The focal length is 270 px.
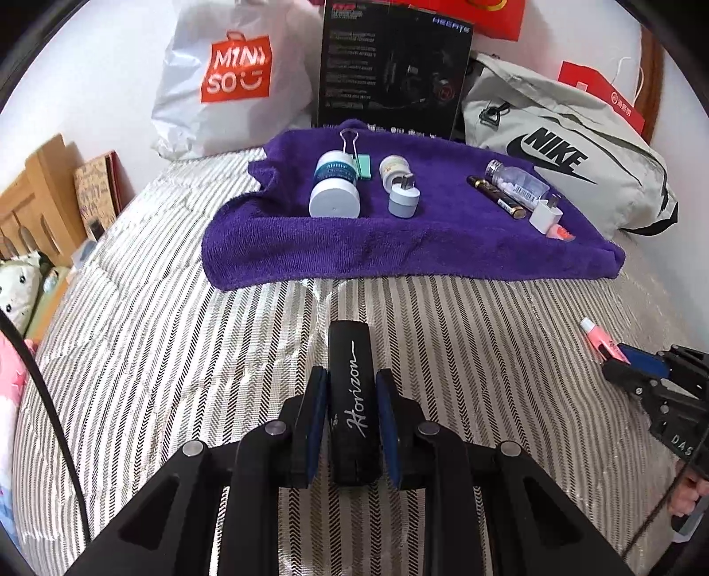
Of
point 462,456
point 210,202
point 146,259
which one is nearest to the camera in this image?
point 462,456

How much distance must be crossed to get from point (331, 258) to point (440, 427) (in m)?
0.11

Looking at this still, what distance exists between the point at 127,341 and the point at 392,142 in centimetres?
32.8

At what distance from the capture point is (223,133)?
10.61 inches

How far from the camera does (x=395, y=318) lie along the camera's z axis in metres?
0.15

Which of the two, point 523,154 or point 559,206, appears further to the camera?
point 523,154

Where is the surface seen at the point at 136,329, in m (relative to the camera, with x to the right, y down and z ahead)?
(-0.135, 0.014, 0.132)

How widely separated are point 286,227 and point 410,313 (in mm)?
85

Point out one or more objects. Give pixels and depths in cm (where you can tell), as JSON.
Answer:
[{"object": "black case", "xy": [353, 399], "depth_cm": 11.0}, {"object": "black box", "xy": [392, 67]}]

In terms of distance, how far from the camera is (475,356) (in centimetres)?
13.9

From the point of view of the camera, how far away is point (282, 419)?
0.280 feet

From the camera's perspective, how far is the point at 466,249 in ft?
0.52

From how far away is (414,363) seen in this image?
135mm

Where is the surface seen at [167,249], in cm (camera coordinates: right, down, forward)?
(-14.7, -4.7, 18.0)

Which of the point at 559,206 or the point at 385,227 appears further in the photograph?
the point at 559,206

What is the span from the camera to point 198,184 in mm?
249

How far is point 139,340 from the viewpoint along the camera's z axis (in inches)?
5.03

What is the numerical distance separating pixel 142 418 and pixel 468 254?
0.21 meters
